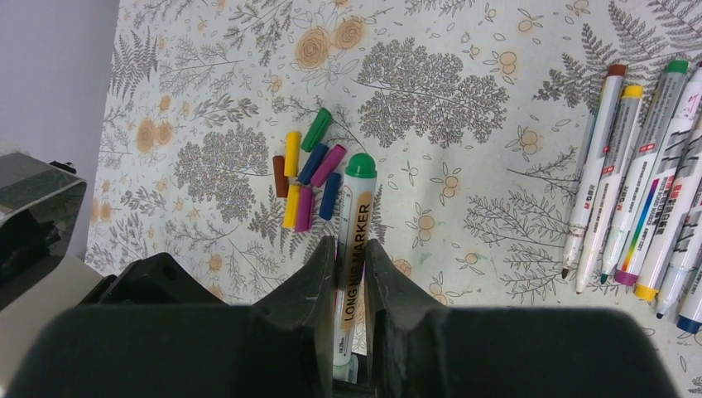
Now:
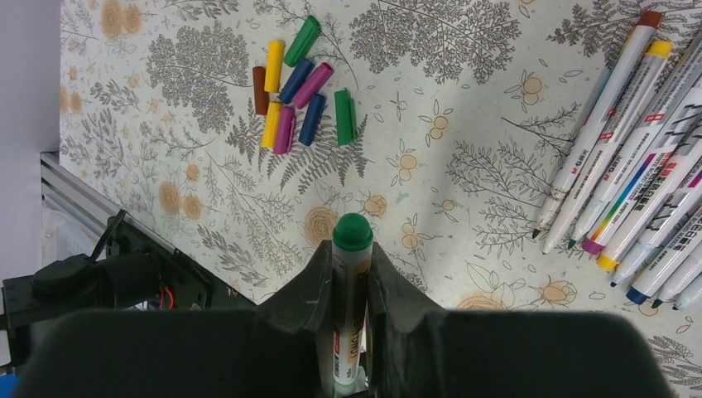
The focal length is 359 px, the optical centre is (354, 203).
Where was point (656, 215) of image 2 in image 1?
[680, 236]
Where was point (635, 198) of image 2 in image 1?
[653, 223]
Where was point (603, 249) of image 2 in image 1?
[638, 278]
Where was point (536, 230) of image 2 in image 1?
[564, 270]
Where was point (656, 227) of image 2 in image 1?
[684, 248]
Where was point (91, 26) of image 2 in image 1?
[127, 143]
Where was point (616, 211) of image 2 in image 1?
[638, 238]
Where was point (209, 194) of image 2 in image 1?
[232, 282]
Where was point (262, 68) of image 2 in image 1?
[281, 157]
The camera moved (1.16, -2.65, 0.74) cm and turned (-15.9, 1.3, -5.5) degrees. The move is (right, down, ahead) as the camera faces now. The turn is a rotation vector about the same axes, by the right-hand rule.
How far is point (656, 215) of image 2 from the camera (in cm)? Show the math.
Match in image 1: (680, 236)
Lens distortion: small
Corrected for the turn = (680, 236) rotated by (15.9, -1.3, 5.5) degrees = (666, 167)
Shift in y = 167 - 215 = -48 px
Pixels from centre = 167 - 203 = -36 px
Depth = (focal length * move down - pixels from centre * move ahead) / shift = (359 * (-2.65) - (-36) * 0.74) / (-48) = (-951.35 - (-26.64)) / (-48) = -924.71 / (-48) = 19.3 cm
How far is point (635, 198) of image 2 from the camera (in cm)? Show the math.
Match in image 1: (653, 223)
Lens distortion: small
Corrected for the turn = (653, 223) rotated by (15.9, -1.3, 5.5) degrees = (644, 151)
Shift in y = 151 - 198 = -47 px
Pixels from centre = 151 - 203 = -52 px
Depth = (focal length * move down - pixels from centre * move ahead) / shift = (359 * (-2.65) - (-52) * 0.74) / (-47) = (-951.35 - (-38.48)) / (-47) = -912.87 / (-47) = 19.4 cm
